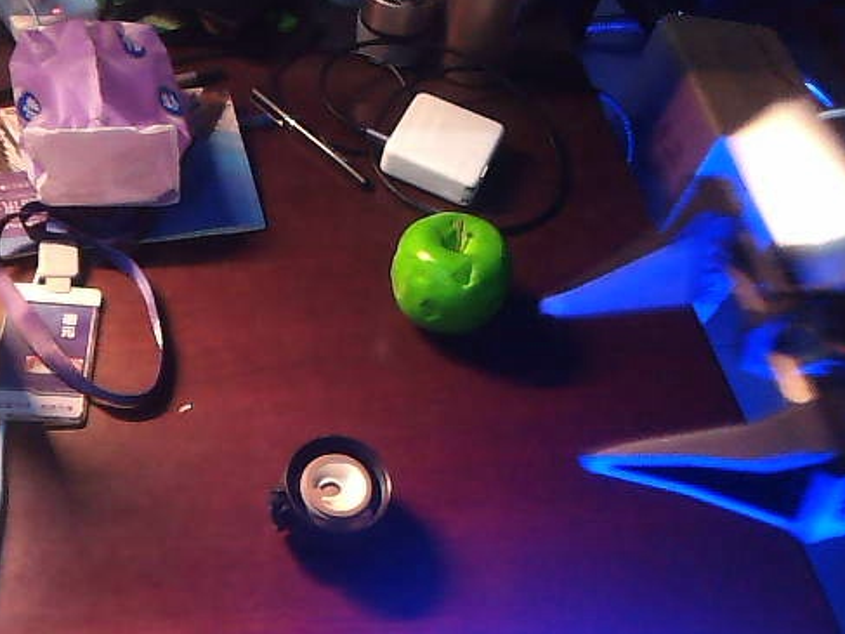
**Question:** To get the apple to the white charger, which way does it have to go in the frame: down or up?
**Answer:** up

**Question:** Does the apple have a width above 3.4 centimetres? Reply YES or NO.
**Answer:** YES

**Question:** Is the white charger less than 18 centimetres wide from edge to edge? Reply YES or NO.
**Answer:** YES

